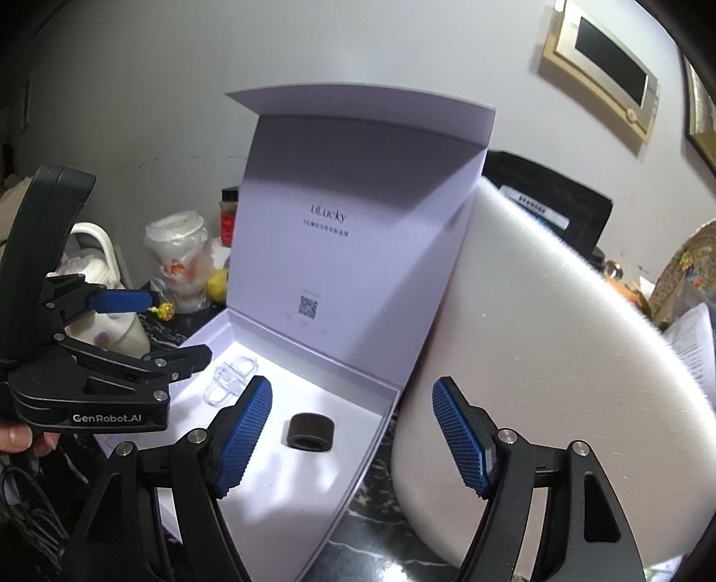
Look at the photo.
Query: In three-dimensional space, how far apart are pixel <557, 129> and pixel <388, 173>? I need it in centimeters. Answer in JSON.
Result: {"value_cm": 32.7}
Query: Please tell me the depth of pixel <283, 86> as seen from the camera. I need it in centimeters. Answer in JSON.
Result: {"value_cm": 15.8}
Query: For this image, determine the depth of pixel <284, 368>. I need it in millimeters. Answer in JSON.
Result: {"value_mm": 316}
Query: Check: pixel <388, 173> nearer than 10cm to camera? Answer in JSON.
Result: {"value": false}
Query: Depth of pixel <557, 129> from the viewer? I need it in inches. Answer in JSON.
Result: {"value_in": 10.3}
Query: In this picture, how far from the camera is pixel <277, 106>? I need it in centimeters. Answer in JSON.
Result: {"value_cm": 19.9}
